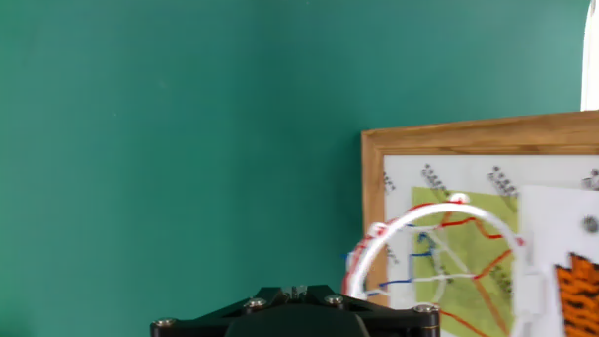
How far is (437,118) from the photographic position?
540 millimetres

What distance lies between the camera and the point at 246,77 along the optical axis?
0.52 m

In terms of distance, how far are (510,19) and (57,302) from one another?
24.69 inches

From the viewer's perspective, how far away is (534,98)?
0.55 metres

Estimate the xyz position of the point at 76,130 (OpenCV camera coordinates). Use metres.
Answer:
(-0.250, -0.042, 0.503)

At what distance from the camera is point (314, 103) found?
1.727 feet

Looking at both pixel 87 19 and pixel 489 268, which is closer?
pixel 489 268

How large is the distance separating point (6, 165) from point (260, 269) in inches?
12.08

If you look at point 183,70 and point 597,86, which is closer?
point 183,70

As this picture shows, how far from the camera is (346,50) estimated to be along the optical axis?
528 millimetres

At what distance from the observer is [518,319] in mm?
349

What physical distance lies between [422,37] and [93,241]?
0.45m

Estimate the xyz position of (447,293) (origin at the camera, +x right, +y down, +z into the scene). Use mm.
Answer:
(142, 119, 427)

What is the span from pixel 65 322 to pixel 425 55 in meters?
0.52

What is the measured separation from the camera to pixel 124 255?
1.686 ft

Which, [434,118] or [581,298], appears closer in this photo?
[581,298]

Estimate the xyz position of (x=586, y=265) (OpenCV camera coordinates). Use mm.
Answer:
(196, 66, 304)

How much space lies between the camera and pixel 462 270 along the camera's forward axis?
40.5cm

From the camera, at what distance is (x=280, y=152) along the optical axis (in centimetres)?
52.5

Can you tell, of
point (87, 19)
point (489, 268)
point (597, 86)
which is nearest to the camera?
point (489, 268)

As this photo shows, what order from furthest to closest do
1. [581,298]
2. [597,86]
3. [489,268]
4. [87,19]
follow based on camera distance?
1. [597,86]
2. [87,19]
3. [489,268]
4. [581,298]

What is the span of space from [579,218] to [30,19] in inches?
22.12

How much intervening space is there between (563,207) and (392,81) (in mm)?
263
